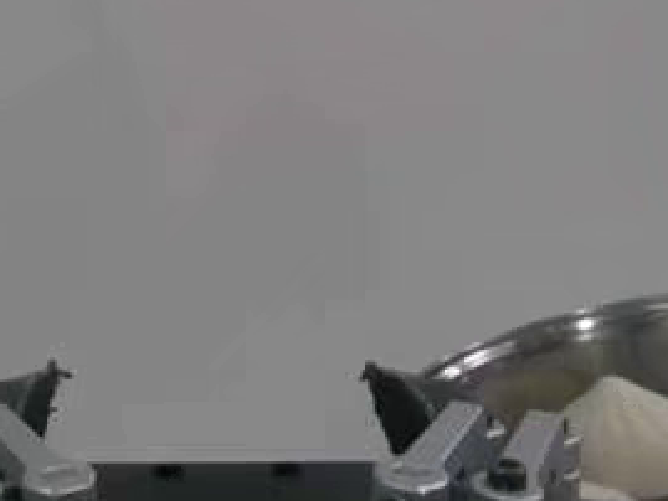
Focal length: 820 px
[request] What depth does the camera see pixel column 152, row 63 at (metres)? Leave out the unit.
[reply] 0.634
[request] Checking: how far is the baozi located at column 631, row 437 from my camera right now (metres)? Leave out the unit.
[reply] 0.464
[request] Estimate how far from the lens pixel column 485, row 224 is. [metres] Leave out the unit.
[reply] 0.726
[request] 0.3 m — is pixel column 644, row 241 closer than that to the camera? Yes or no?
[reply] No
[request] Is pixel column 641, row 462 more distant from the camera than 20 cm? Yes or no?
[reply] Yes
